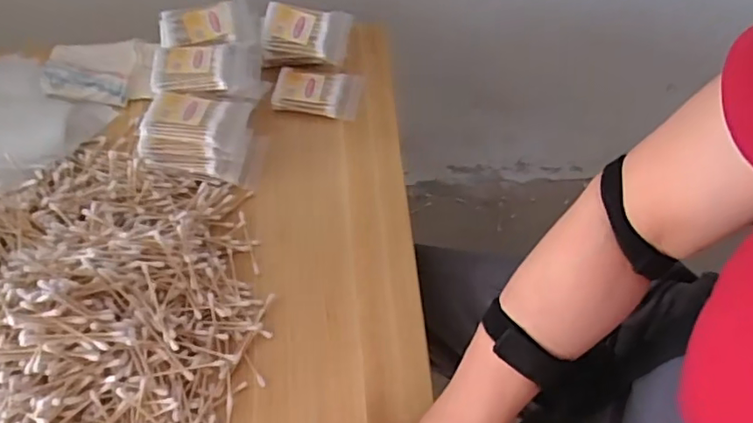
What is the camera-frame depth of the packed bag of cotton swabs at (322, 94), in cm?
60.0
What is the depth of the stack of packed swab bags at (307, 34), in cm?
59.4
